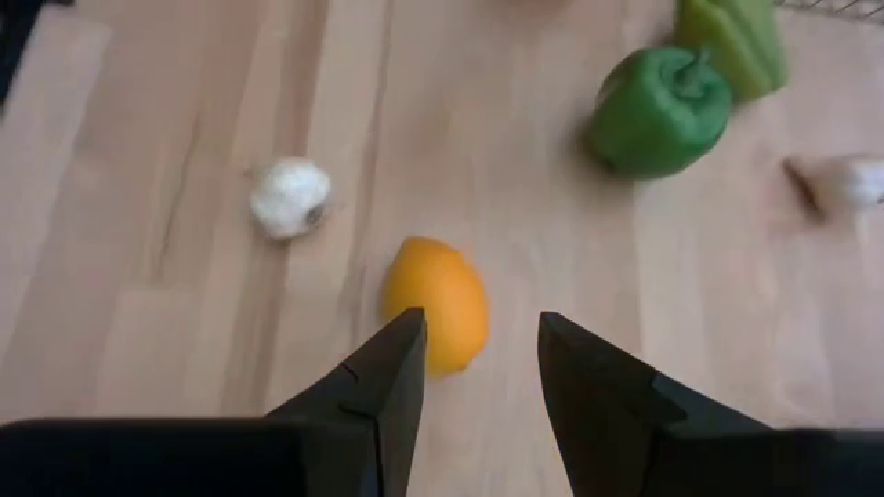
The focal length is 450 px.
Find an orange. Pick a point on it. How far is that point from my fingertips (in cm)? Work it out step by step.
Where the fingertips would meet: at (489, 327), depth ≈ 10.9 cm
Orange: at (438, 303), depth ≈ 23.2 cm
Forward = object depth - fingertip depth = 23.2 - 10.9 = 12.3 cm
Right of the fingertips ≈ -1.4 cm
Down from the fingertips ≈ 0.9 cm
Total distance = √(forward² + right² + down²) = √(12.3² + (-1.4)² + 0.9²) = 12.4 cm
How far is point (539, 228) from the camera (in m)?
0.31
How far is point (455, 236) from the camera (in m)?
0.30
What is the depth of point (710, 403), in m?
0.07
